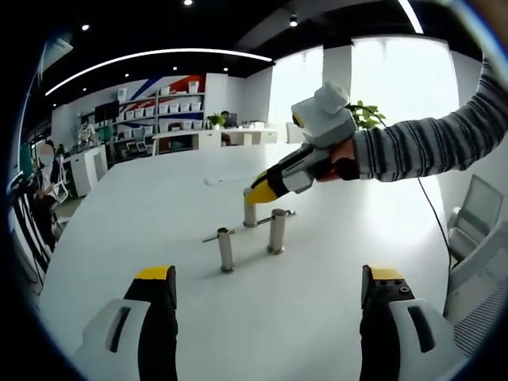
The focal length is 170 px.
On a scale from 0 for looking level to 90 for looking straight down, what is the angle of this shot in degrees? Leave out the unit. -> 24
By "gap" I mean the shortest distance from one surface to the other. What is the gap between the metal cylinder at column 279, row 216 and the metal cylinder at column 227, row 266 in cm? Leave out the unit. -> 6
